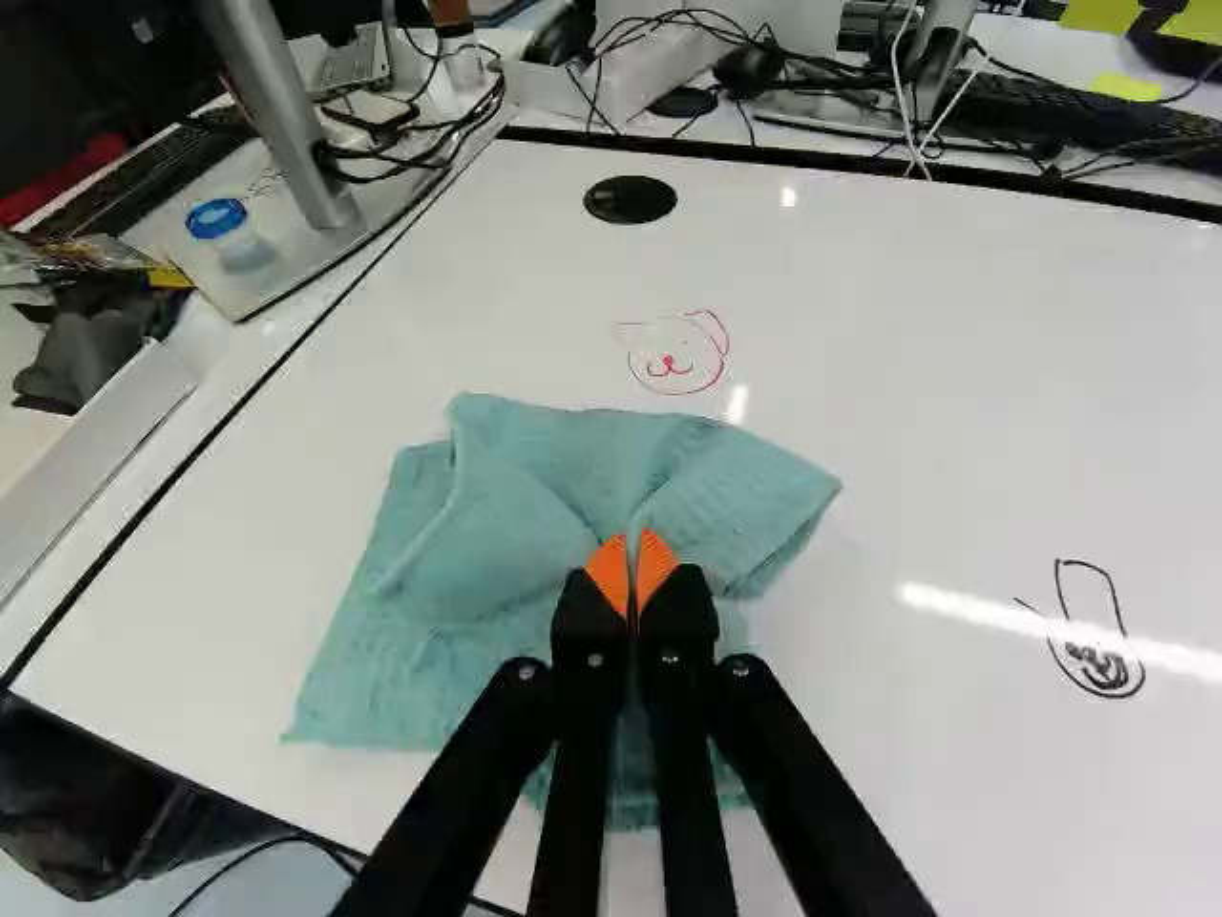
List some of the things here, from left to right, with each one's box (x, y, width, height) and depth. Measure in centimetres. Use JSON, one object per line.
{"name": "gray monitor stand", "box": [153, 0, 292, 321], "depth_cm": 47.6}
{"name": "clear jar with blue lid", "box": [185, 199, 90, 74], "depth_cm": 43.4}
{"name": "teal cloth", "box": [286, 394, 554, 435], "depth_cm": 19.8}
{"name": "black computer mouse", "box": [712, 38, 73, 61], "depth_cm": 51.5}
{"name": "black keyboard", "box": [947, 73, 275, 101], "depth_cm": 44.2}

